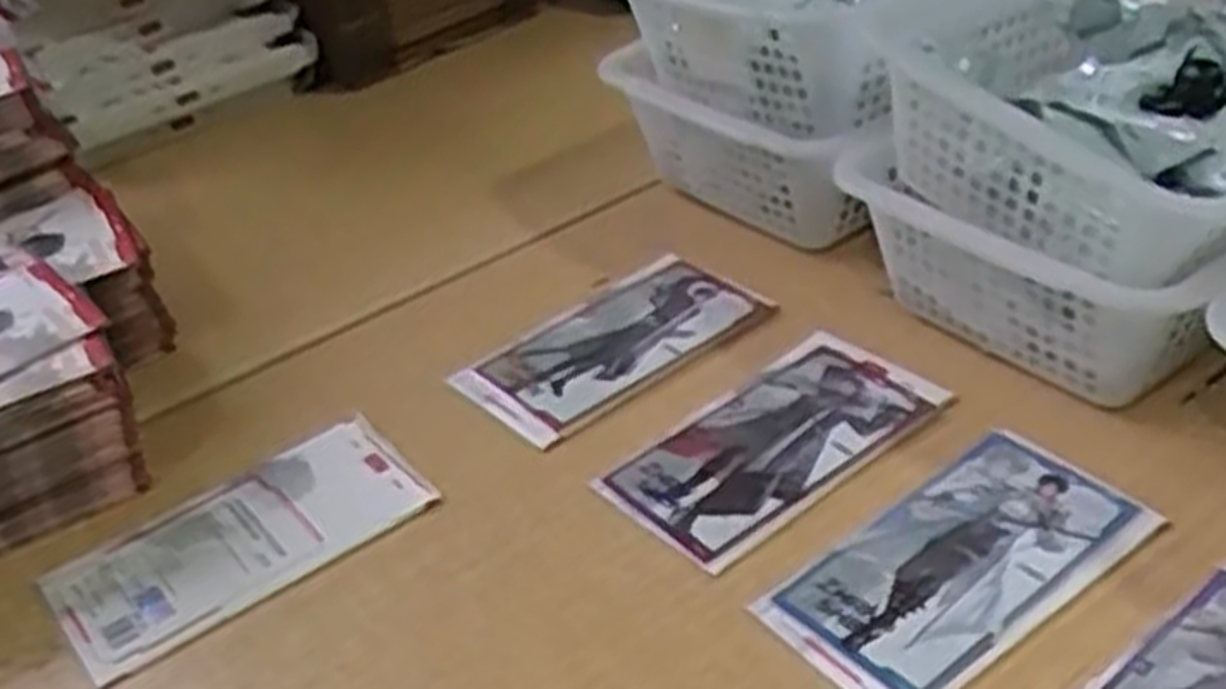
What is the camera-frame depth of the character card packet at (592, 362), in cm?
67.2
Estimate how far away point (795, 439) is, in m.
0.594
